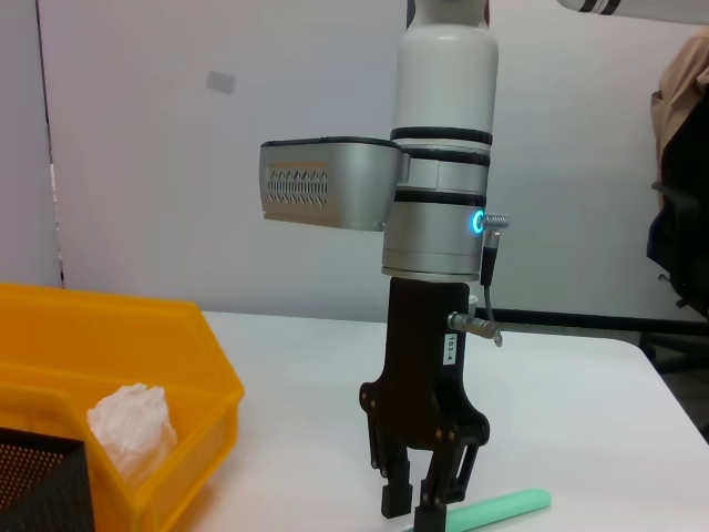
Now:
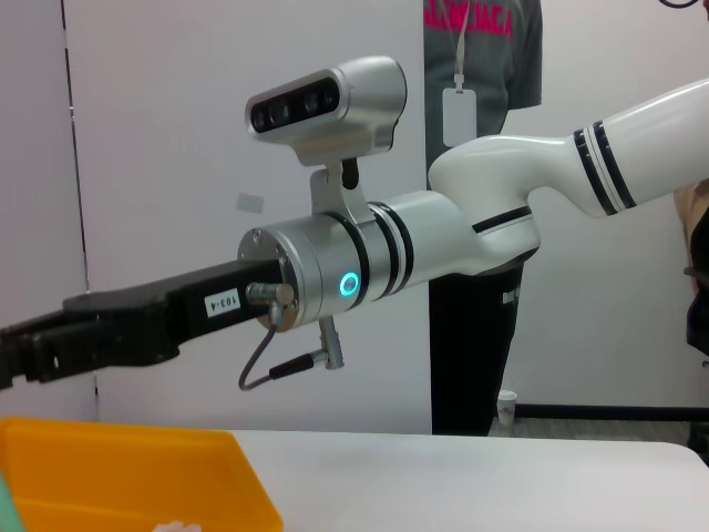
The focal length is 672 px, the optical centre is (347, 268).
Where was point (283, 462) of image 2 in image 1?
[246, 342]
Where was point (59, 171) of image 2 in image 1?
[20, 34]
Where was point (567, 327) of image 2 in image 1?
[534, 236]
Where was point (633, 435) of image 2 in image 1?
hidden
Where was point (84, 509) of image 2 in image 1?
[49, 370]
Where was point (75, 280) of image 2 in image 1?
[38, 152]
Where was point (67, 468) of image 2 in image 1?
[30, 330]
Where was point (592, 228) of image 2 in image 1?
[567, 138]
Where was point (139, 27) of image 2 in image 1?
out of view
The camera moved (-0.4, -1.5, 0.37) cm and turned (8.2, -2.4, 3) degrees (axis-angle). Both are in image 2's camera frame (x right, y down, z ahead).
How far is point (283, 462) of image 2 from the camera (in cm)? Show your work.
In image 1: (246, 342)
Lens distortion: small
With the camera's turn undone = (246, 342) rotated by (-8.2, 2.4, -3) degrees = (279, 446)
Parallax in y = 446 - 462 = -16 px
Pixels from centre = 446 - 268 = 178 px
Depth = (focal length * move down - pixels from centre * move ahead) / parallax = (672 * (-1.5) - 178 * 0.37) / (-16) = (-1008 - 65.86) / (-16) = -1073.86 / (-16) = 67.1 cm
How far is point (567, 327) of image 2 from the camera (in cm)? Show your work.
In image 1: (534, 236)
Lens distortion: small
With the camera's turn undone = (534, 236) rotated by (-8.2, 2.4, -3) degrees = (566, 322)
Parallax in y = 322 - 327 = -5 px, too small to triangulate
Depth ≈ 252.9 cm
